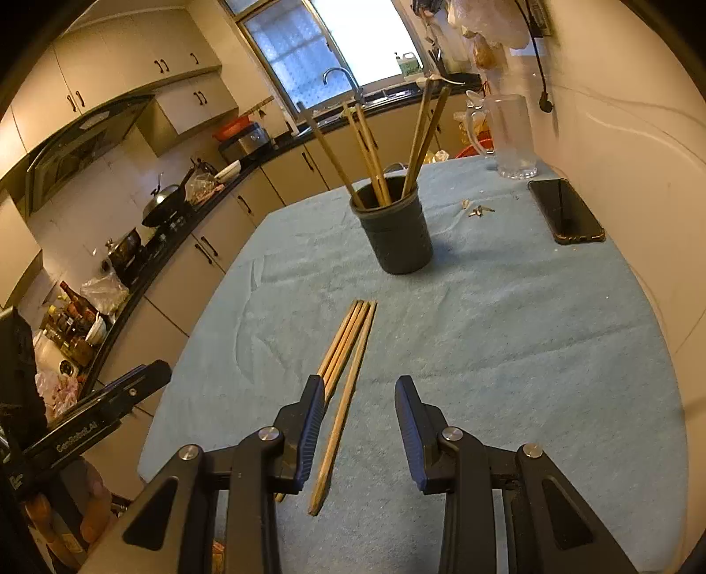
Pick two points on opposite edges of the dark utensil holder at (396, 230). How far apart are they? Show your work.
Physical size ~ 7.0 cm
Edges: (366, 235), (424, 216)
Size in the image = sqrt((424 - 366)**2 + (235 - 216)**2) = 61 px
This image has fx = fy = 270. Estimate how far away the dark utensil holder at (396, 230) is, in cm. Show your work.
Distance from the camera = focal length * physical size / size in the image = 270 * 7.0 / 61 = 31.0 cm
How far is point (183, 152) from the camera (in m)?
1.45
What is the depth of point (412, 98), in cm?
106.6
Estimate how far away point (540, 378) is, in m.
0.19
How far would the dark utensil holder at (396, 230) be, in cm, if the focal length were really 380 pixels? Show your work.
Distance from the camera = focal length * physical size / size in the image = 380 * 7.0 / 61 = 43.6 cm
